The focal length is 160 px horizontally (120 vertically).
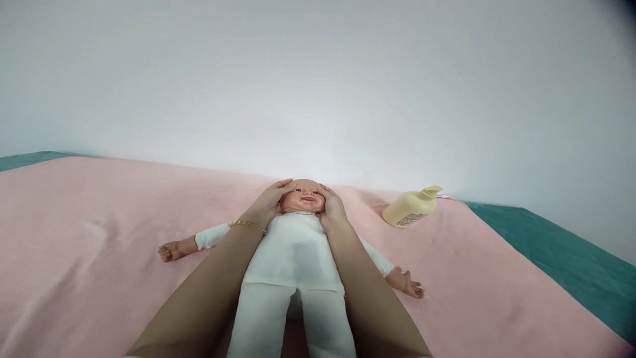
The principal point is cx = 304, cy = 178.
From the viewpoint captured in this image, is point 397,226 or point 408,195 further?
point 397,226

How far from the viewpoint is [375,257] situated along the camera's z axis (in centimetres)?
29.1

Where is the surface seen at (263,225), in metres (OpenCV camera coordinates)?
(-0.076, 0.115, 0.291)

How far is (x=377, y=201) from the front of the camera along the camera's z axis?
1.638 feet

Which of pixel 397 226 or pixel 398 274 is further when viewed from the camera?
pixel 397 226

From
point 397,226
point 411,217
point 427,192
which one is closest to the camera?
point 427,192

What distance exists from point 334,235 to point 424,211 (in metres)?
0.227

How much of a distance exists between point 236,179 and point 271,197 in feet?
0.801

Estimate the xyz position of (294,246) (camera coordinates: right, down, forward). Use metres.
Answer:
(-0.017, 0.148, 0.258)

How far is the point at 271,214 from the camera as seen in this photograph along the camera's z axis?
311 millimetres

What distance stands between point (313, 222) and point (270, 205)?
3.81 inches

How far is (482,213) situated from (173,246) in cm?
89.0

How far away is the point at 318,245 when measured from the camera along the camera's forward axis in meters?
0.275

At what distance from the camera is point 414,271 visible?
0.313 m

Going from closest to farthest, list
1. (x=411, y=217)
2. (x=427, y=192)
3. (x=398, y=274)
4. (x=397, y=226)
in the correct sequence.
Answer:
(x=398, y=274)
(x=427, y=192)
(x=411, y=217)
(x=397, y=226)

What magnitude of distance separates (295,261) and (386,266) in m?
0.169

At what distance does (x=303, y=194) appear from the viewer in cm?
33.5

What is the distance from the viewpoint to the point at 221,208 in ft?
1.281

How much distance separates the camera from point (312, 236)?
0.286 meters

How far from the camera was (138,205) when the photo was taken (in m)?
0.357

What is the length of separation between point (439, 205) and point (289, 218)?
1.825ft

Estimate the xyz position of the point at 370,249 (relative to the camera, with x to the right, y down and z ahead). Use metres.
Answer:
(0.128, 0.183, 0.305)
